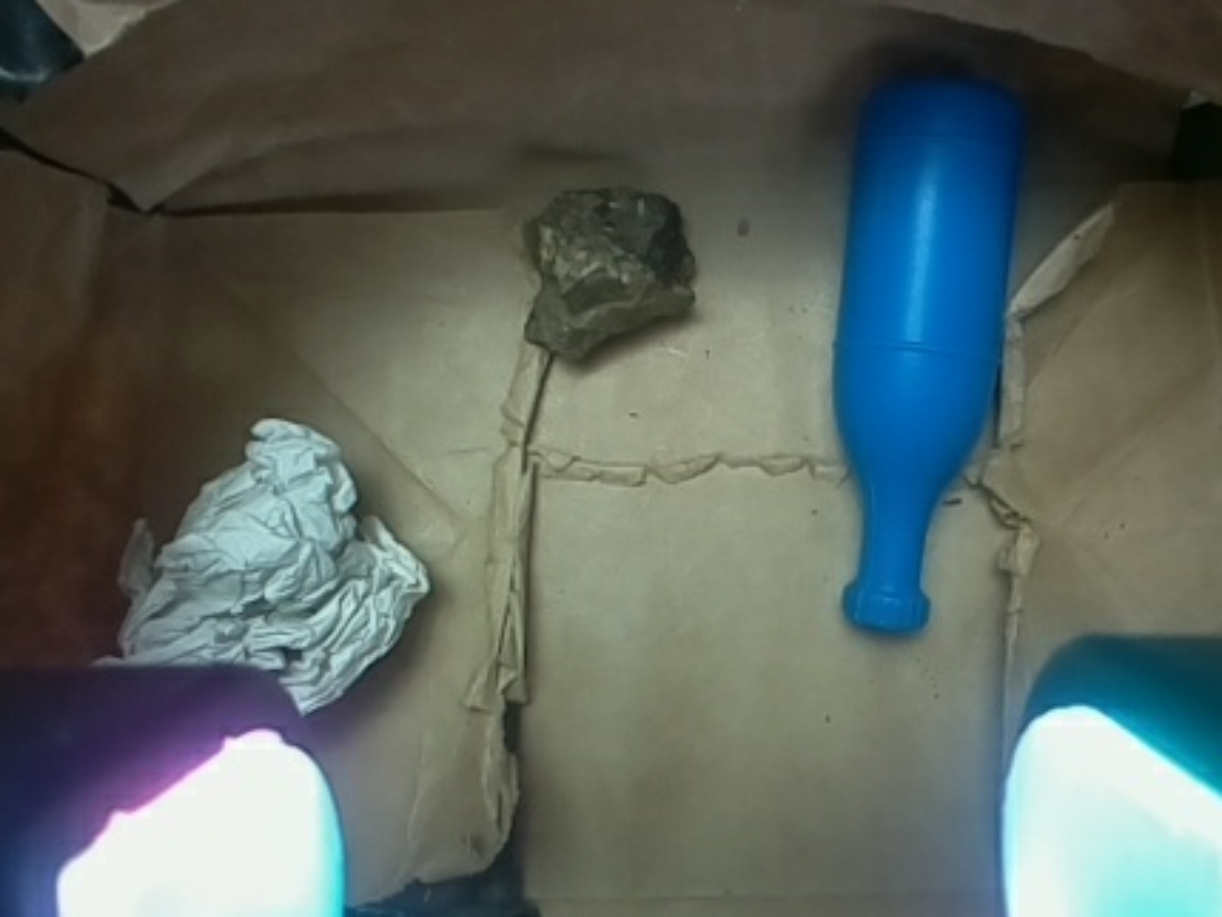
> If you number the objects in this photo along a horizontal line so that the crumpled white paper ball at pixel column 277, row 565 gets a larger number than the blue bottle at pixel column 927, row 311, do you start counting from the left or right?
Right
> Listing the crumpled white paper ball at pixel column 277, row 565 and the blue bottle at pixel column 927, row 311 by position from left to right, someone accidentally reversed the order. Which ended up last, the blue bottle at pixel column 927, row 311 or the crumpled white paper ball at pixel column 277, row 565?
The crumpled white paper ball
